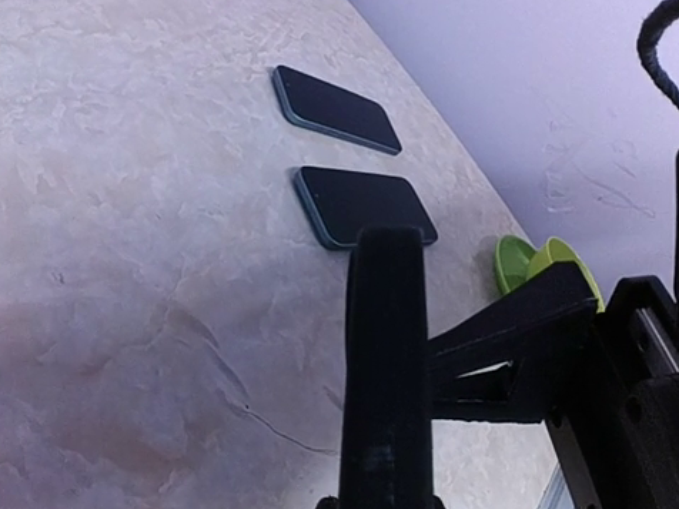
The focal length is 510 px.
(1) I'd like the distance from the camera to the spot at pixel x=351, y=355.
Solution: about 7.2 cm
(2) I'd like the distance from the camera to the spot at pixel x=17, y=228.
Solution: about 21.7 cm
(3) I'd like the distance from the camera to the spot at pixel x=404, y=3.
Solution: about 73.0 cm
